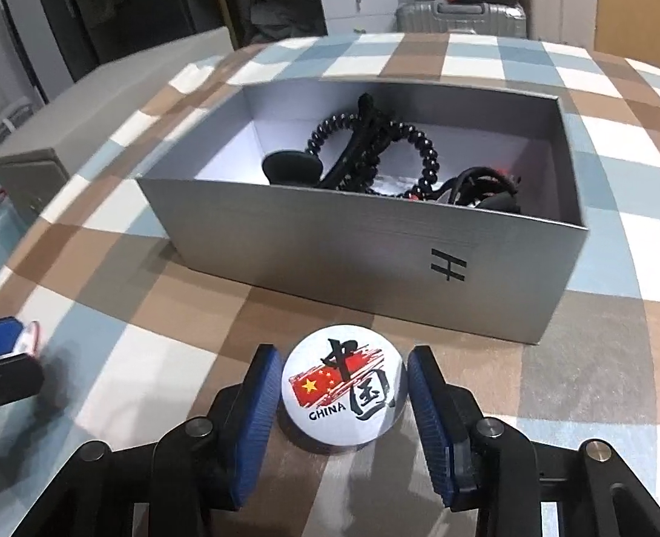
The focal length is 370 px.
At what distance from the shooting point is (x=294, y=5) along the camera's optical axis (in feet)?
5.09

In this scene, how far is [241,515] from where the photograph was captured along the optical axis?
111 mm

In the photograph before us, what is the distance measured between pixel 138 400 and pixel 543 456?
0.16 metres

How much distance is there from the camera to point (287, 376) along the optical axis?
12.1cm

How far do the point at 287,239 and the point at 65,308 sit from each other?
174 millimetres

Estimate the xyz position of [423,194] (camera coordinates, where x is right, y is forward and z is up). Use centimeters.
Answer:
(4.7, 18.0, 3.7)

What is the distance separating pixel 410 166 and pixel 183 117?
27.9 cm

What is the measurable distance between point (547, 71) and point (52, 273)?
49.6 centimetres

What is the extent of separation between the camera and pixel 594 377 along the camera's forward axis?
116 millimetres

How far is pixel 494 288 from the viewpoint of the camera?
118 millimetres

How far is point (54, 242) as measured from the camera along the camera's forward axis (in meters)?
0.26

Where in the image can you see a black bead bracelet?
(427,156)

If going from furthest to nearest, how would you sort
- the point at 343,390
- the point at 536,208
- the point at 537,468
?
the point at 536,208
the point at 343,390
the point at 537,468

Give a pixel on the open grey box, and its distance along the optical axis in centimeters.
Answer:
[372,255], 13.0 centimeters

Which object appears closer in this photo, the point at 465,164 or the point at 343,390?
the point at 343,390

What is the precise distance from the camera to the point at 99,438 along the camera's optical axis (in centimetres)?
13.9

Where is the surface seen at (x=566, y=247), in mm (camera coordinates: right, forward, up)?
(69, 93, 6)

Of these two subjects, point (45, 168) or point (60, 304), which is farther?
point (45, 168)

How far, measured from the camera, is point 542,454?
0.07 m

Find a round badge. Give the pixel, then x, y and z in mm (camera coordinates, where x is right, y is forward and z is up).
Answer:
[344,397], at (4, 116, -42)
